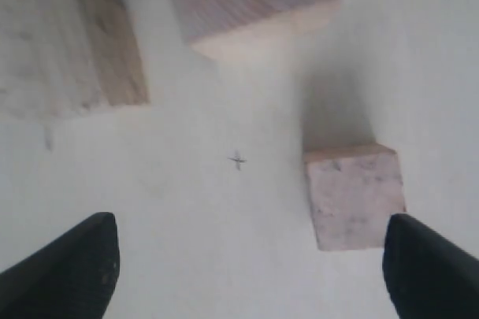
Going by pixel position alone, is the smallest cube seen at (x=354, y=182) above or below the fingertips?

Above

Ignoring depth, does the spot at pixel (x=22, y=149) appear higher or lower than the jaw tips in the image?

Higher

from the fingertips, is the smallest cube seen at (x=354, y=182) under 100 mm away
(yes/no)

Yes

